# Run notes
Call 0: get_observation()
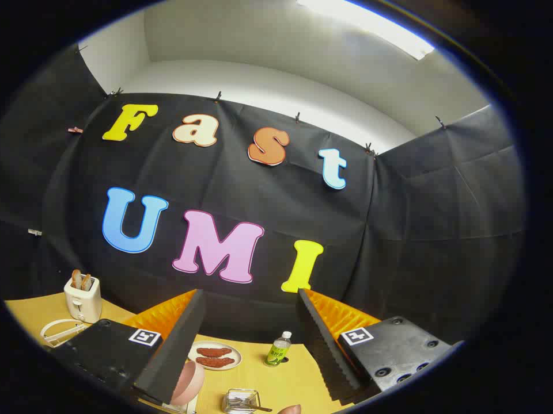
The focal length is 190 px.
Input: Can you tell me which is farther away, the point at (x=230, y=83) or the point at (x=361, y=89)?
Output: The point at (x=361, y=89)
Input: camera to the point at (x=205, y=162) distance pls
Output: 0.773m
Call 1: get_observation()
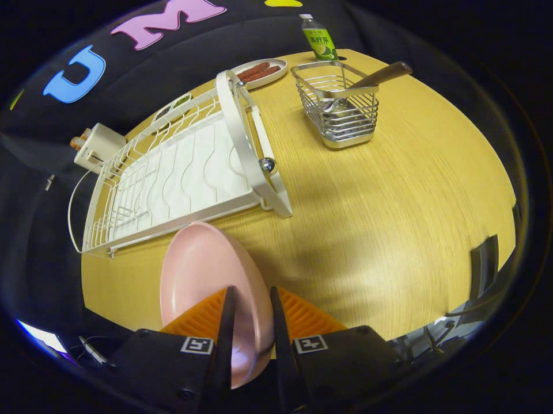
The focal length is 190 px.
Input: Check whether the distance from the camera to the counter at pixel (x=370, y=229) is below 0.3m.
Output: Yes
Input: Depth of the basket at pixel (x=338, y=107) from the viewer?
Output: 0.202m
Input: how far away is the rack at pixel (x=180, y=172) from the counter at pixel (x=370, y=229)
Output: 0.285m
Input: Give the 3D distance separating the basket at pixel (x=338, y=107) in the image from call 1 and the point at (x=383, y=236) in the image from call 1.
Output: 0.184m
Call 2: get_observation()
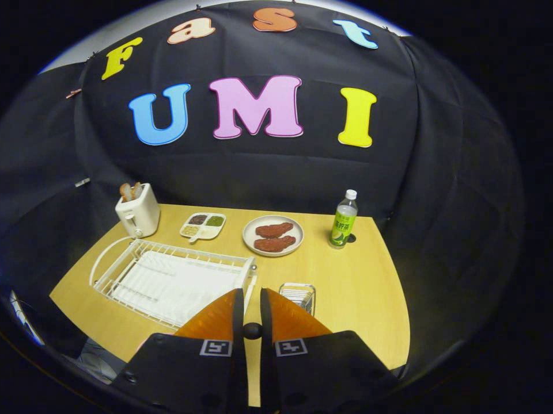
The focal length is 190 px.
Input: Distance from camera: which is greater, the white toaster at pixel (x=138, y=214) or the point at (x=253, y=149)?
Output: The point at (x=253, y=149)
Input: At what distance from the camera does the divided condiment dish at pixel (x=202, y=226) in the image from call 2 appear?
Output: 0.636m
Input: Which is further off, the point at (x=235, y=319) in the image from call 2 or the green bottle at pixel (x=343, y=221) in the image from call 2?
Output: The green bottle at pixel (x=343, y=221) in the image from call 2
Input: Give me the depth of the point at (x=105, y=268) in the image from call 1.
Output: 0.266m
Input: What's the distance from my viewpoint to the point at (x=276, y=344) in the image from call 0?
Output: 0.447m
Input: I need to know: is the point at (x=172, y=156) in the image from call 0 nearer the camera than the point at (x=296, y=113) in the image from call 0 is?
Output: Yes
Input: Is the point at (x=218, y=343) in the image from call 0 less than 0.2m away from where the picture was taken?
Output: No
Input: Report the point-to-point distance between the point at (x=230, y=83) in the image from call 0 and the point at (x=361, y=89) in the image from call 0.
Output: 1.348m
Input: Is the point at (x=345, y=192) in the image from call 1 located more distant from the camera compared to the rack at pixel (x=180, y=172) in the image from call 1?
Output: No
